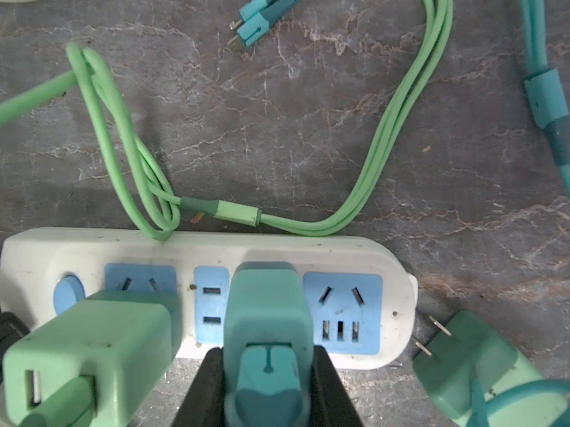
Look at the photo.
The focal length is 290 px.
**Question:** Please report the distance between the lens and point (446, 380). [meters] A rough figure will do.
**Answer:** ~0.14 meters.

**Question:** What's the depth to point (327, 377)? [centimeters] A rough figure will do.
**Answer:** ~8 centimeters.

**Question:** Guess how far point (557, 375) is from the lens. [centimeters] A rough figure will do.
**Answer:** ~16 centimeters.

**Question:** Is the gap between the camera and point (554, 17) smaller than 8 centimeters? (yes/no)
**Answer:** No.

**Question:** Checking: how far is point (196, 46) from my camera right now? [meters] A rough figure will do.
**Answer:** ~0.14 meters.

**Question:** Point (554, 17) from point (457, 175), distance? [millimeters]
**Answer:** ~79 millimeters.

